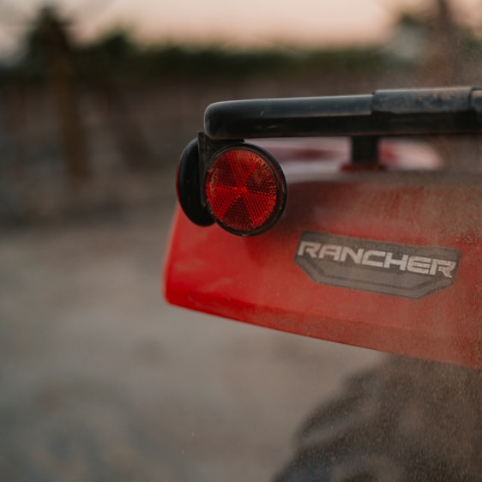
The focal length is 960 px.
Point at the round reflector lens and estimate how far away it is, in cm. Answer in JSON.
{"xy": [245, 189], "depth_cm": 66.0}
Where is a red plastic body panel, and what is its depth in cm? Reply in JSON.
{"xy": [415, 210], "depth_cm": 67.2}
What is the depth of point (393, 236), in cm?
66.4
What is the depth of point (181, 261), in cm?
72.8
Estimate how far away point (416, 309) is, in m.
0.634
